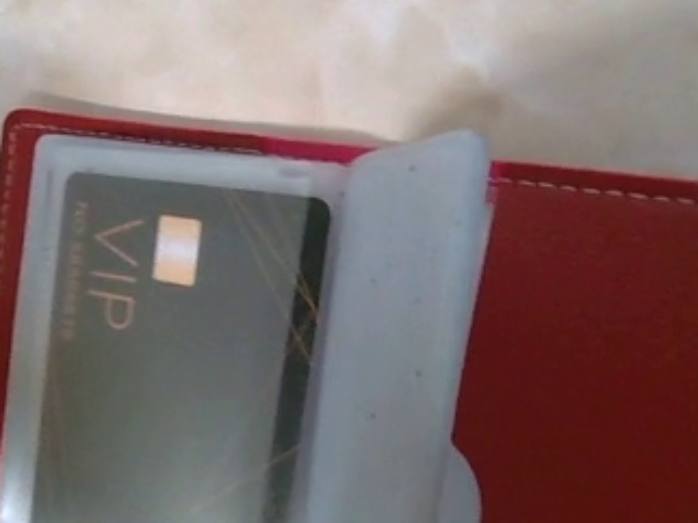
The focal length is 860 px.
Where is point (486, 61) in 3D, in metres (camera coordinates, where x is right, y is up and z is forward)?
(0.021, 0.030, 0.134)

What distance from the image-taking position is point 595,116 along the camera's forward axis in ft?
0.418

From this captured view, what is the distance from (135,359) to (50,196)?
3.5 centimetres

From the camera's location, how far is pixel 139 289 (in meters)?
0.145

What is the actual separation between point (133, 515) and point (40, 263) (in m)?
0.050

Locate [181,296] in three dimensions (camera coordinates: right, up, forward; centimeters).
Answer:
(-2.8, -0.6, 14.2)

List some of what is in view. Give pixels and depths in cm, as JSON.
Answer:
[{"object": "black credit card", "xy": [165, 417], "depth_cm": 14.2}, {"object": "red card holder", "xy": [675, 437], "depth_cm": 11.7}]

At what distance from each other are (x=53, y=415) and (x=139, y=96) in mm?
62

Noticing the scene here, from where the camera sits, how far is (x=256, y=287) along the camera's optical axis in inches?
5.32

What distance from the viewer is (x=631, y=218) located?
0.122m

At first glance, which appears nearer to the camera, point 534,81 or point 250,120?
point 534,81

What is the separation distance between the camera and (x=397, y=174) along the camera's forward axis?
94mm

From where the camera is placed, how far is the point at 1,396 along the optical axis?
17.0cm

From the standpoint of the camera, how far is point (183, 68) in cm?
15.7

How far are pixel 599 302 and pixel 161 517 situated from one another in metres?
0.080

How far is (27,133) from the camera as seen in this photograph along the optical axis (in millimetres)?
169

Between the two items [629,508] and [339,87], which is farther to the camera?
[339,87]

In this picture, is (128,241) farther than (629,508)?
Yes
